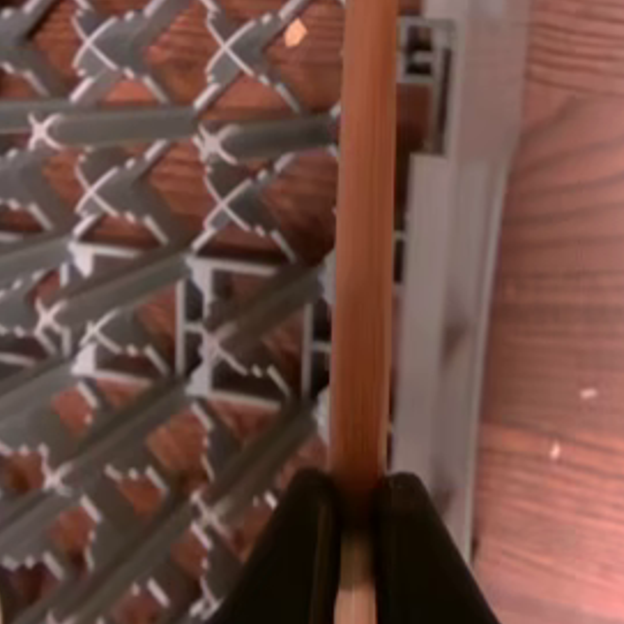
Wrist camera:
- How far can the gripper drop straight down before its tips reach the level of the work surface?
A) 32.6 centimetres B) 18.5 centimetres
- B
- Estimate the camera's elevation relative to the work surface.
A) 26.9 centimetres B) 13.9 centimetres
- A
